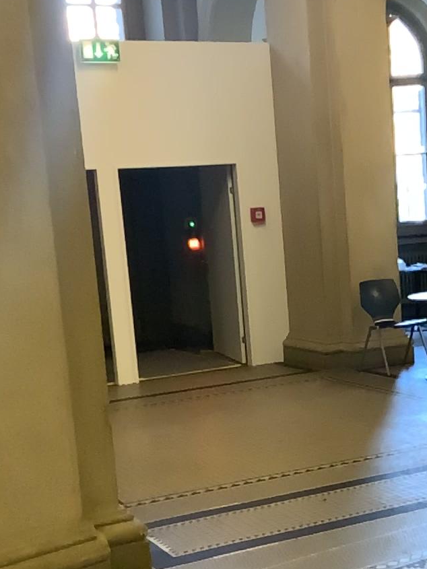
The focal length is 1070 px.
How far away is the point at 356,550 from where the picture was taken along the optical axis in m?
4.58

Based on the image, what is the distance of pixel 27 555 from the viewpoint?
14.1 feet

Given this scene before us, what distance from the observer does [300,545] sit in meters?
4.69

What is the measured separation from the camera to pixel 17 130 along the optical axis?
4.28 m

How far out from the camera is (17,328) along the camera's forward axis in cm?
428

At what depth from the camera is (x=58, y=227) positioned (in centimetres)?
439
